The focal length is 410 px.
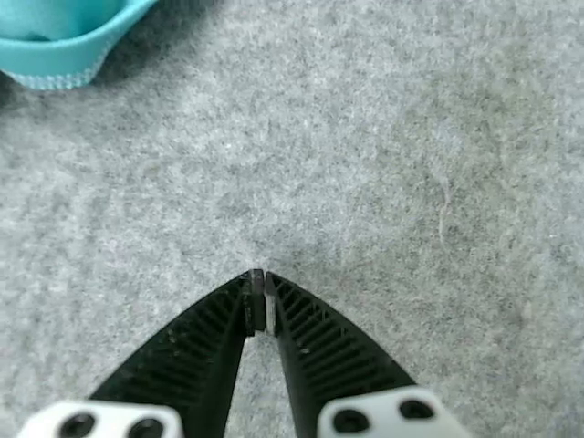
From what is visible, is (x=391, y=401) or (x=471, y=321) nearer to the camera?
(x=391, y=401)

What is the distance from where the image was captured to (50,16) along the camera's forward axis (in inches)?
4.07

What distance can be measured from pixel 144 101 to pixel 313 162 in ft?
0.191

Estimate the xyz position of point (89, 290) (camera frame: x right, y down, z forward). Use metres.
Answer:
(-0.061, 0.025, 0.133)

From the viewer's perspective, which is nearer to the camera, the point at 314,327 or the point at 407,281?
the point at 314,327

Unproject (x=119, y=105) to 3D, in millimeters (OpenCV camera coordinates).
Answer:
(-52, -35, 134)

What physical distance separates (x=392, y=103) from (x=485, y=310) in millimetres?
76

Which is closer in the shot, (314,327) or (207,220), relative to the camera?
(314,327)

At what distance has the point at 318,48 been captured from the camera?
13.8 cm

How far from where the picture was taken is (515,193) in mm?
141

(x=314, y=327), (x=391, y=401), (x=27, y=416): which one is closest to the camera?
(x=391, y=401)

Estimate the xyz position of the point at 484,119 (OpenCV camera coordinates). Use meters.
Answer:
(0.069, -0.032, 0.141)

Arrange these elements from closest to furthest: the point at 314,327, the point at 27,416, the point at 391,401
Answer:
the point at 391,401, the point at 314,327, the point at 27,416

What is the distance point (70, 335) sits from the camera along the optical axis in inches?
5.22

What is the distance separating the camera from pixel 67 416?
0.072 m

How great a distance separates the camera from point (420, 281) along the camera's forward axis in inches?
5.46

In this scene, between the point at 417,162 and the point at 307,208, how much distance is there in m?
0.040

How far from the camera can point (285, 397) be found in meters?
0.135

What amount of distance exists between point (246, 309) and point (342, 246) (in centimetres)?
4.0

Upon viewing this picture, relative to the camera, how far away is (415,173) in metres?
0.139

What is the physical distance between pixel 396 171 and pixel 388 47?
0.135 feet

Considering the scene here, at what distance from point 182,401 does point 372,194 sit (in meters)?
0.087

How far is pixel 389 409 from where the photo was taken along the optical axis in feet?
0.244
